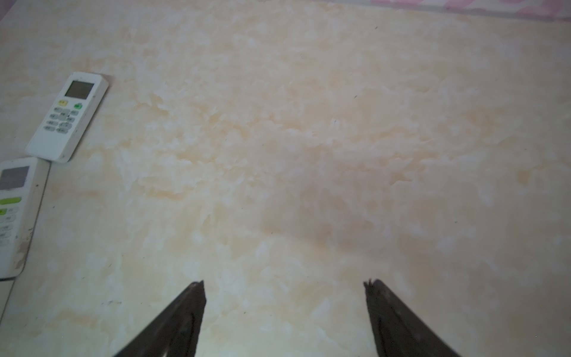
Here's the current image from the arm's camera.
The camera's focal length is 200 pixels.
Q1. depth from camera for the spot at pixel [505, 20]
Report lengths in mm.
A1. 302

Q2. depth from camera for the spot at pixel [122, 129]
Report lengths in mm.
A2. 285

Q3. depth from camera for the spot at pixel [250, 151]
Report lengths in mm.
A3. 262

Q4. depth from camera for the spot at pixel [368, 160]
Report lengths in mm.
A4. 249

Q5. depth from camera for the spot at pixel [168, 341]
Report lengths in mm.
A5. 65

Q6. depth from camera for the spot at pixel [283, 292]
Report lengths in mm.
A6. 210

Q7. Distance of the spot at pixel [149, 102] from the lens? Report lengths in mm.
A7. 296

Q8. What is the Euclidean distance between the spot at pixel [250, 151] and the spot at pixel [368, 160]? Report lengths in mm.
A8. 150

